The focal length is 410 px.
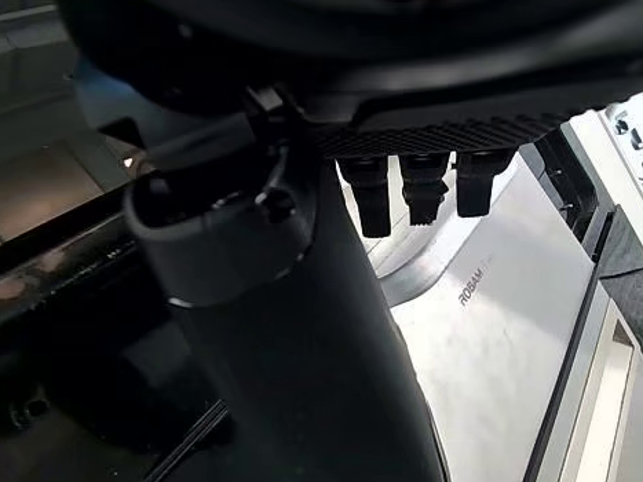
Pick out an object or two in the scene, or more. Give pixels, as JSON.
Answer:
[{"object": "dishwasher door", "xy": [497, 327]}]

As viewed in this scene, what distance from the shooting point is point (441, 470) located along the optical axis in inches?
3.76

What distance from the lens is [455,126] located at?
0.066 meters

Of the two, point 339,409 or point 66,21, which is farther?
point 339,409

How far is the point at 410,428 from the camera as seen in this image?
0.266ft

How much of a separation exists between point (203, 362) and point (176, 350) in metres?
0.105

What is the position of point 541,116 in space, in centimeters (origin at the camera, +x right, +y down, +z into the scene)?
(3.4, -1.9, 6.1)

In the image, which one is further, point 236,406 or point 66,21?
point 236,406

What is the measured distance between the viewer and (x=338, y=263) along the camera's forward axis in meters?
0.069

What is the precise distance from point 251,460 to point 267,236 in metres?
0.137

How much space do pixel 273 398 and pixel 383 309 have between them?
0.026 m

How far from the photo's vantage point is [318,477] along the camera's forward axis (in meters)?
0.079

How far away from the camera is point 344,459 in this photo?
7.7 centimetres

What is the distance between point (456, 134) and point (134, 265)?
0.141 metres

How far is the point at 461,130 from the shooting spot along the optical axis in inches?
2.72

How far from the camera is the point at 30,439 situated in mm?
138

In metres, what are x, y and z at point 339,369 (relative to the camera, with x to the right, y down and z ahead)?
(0.003, 0.022, 0.071)
